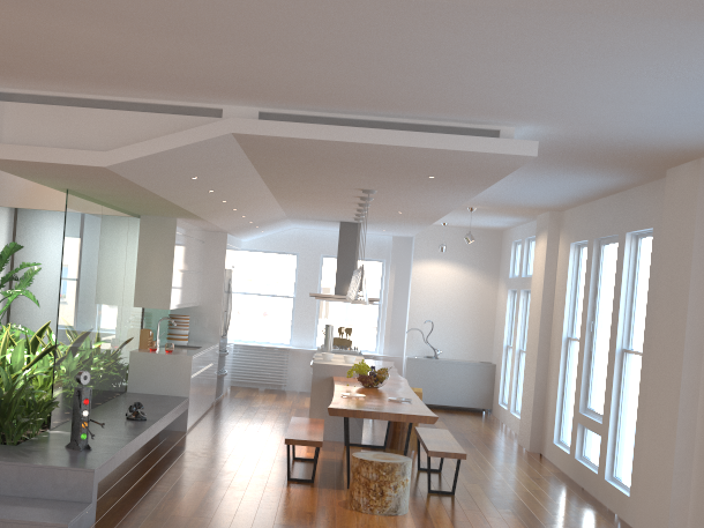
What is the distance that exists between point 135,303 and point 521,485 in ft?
14.6

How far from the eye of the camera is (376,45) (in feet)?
14.5

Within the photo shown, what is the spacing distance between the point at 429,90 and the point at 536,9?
5.27 ft

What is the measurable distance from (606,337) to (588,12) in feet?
21.2

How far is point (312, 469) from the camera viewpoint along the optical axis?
9.22m

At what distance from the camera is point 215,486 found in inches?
318

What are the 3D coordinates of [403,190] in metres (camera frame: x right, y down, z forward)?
(0.43, -0.62, 8.65)

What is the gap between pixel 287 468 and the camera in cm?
859

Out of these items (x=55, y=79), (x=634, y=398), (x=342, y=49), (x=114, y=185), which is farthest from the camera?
(x=634, y=398)

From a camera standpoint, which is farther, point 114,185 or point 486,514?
point 486,514

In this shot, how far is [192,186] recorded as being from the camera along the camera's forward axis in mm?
7928

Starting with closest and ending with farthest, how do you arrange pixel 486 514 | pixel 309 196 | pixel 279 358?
1. pixel 486 514
2. pixel 309 196
3. pixel 279 358

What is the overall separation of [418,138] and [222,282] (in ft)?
25.1

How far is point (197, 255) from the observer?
12.7 metres

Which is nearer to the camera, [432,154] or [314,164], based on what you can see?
[432,154]

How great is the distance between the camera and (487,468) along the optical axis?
10135 mm

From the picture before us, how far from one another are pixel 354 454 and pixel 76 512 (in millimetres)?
2356

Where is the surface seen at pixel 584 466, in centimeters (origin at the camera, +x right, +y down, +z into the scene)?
(216, 188, 955)

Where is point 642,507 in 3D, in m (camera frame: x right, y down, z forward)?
(2.08, 1.75, 7.37)

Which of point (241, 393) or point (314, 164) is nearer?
point (314, 164)

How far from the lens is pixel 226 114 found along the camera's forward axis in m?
6.19

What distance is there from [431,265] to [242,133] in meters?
9.62

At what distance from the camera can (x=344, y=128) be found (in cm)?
607
